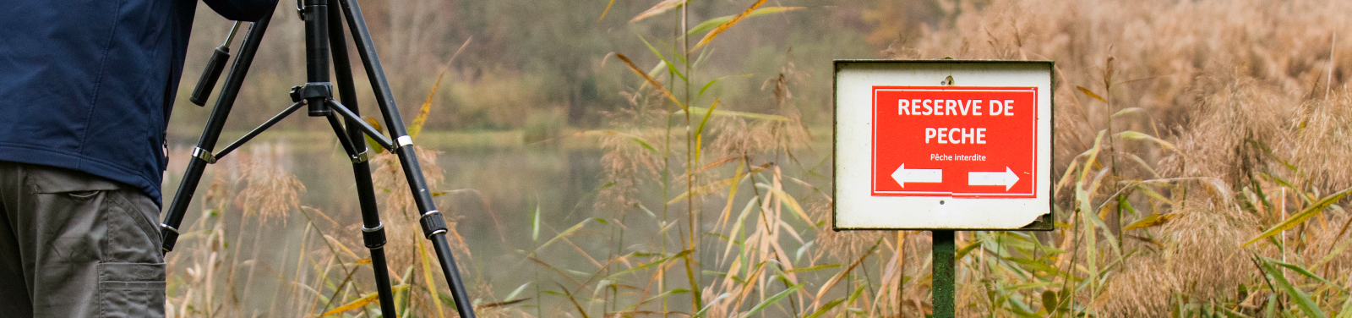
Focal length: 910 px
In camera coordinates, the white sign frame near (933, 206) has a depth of 165.6 centimetres.
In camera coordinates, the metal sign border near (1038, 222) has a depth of 166.9 centimetres.
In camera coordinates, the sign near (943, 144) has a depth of 164.3 centimetres.
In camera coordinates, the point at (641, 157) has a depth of 248.6 centimetres.
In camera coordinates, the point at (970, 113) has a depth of 163.9 centimetres.
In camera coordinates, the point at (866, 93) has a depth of 166.6 centimetres.
